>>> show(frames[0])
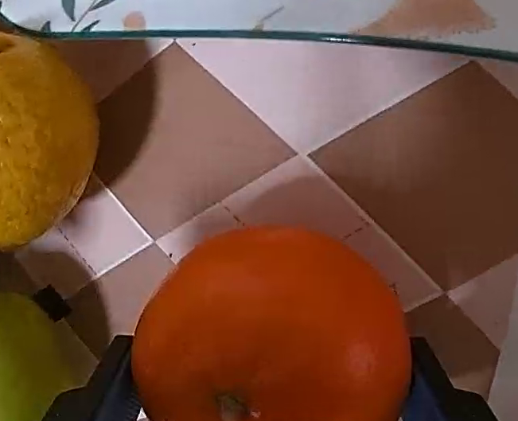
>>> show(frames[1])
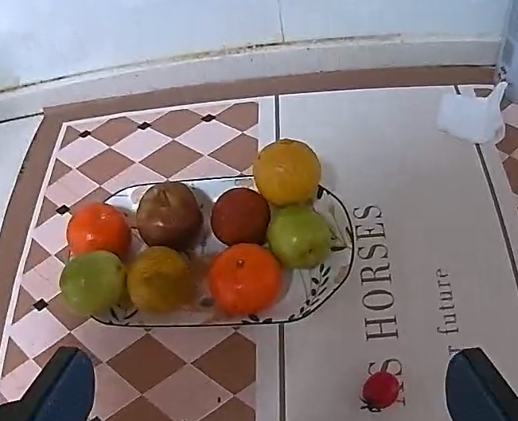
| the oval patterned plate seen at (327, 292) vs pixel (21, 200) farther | pixel (21, 200) |
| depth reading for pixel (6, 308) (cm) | 48.3 |
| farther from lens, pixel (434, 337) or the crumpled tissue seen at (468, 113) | crumpled tissue seen at (468, 113) |
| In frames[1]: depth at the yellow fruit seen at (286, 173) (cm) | 43.4 |
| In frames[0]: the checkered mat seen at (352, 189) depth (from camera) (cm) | 12.6 |
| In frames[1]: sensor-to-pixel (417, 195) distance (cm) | 49.3 |
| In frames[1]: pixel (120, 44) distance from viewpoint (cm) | 59.0 |
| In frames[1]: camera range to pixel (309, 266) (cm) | 42.7 |
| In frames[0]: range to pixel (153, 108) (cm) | 14.4 |
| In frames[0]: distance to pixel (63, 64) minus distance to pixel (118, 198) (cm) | -3.0 |
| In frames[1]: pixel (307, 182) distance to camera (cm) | 43.8 |
